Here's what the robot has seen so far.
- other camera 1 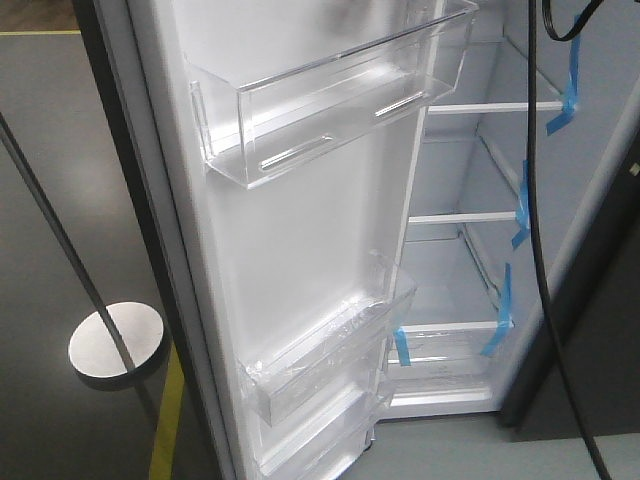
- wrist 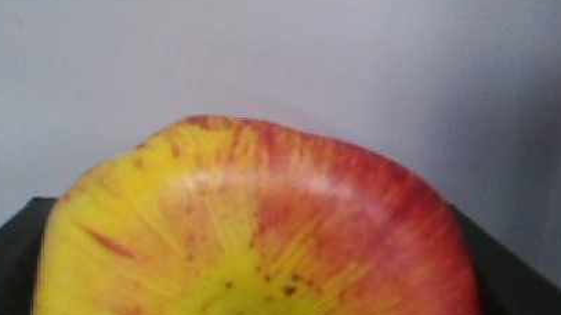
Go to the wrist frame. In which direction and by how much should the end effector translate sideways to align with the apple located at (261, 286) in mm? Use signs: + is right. 2
